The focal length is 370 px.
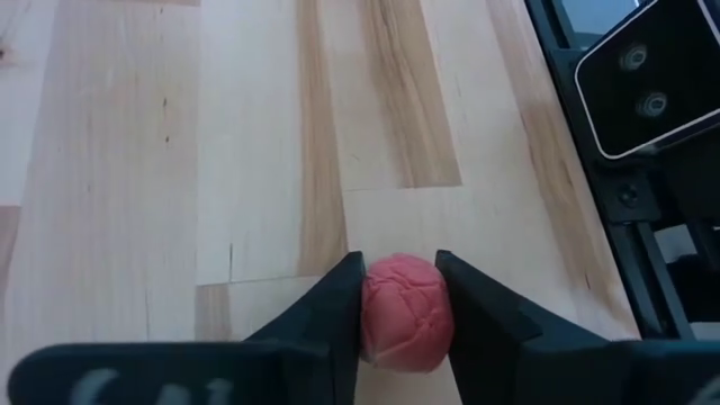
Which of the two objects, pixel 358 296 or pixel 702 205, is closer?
pixel 358 296

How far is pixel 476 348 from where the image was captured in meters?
0.075

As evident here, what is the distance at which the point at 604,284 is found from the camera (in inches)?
4.57

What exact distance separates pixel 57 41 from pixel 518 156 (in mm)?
140

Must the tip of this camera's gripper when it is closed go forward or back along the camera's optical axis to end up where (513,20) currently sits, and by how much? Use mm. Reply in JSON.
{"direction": "forward", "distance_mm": 30}

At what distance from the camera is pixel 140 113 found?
0.321ft

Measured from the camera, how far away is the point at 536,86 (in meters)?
0.133

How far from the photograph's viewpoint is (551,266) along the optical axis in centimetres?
11.4

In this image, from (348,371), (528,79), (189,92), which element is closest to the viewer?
(348,371)

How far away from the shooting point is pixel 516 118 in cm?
12.7

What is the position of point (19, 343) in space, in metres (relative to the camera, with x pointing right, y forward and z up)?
(-0.075, 0.079, -0.030)

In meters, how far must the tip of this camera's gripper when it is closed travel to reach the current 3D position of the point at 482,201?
0.034

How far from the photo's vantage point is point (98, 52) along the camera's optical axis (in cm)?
10.0

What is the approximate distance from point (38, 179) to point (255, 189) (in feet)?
0.167

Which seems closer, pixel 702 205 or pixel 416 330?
pixel 416 330

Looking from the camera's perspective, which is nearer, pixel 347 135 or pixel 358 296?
pixel 358 296

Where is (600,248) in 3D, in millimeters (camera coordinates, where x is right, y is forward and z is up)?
(78, 120, -14)

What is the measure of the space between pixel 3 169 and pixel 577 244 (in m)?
0.161

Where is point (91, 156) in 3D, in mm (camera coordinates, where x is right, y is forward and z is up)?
(-69, 91, 13)

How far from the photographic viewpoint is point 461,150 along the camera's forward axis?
11.9 cm

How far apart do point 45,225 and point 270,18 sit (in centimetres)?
8.4

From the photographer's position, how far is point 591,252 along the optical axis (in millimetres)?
118

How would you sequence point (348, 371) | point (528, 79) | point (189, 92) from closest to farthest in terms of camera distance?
point (348, 371) < point (189, 92) < point (528, 79)

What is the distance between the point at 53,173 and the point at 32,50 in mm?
36

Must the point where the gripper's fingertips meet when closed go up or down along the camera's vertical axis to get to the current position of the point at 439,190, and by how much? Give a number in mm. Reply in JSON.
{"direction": "up", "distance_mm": 24}

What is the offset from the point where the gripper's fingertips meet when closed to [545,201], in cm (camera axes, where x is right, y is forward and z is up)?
(5.0, 1.1, 2.1)
